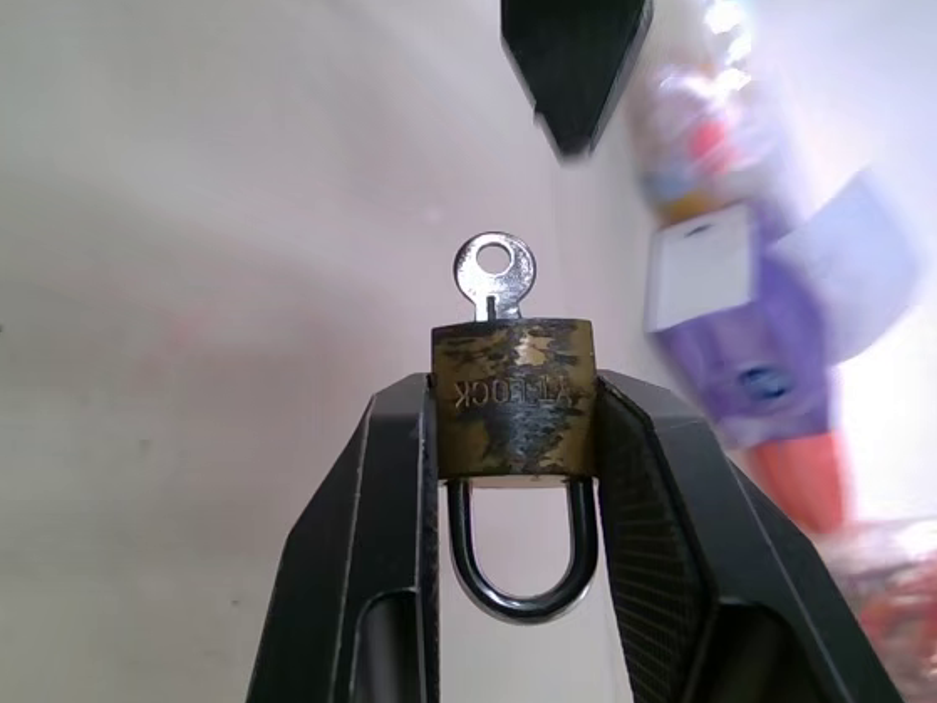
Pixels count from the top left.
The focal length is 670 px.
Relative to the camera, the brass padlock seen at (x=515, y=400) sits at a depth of 9 cm.
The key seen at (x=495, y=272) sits 10 cm from the camera.
